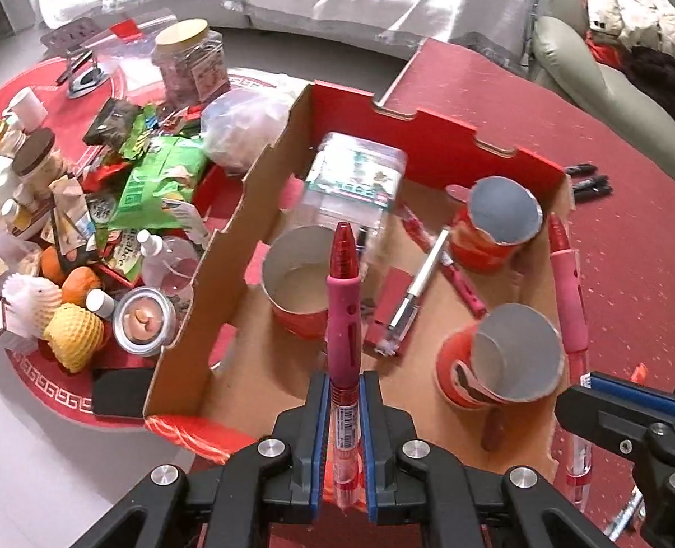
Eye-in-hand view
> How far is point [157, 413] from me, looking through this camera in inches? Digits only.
6.6
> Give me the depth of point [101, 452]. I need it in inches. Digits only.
24.2
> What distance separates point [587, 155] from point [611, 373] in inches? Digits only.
12.2
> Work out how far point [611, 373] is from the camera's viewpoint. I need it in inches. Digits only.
10.4
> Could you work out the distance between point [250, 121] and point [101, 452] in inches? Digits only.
32.5
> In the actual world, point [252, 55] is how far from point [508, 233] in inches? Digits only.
50.0
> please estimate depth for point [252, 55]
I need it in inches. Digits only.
43.7
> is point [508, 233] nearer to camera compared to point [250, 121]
Yes.
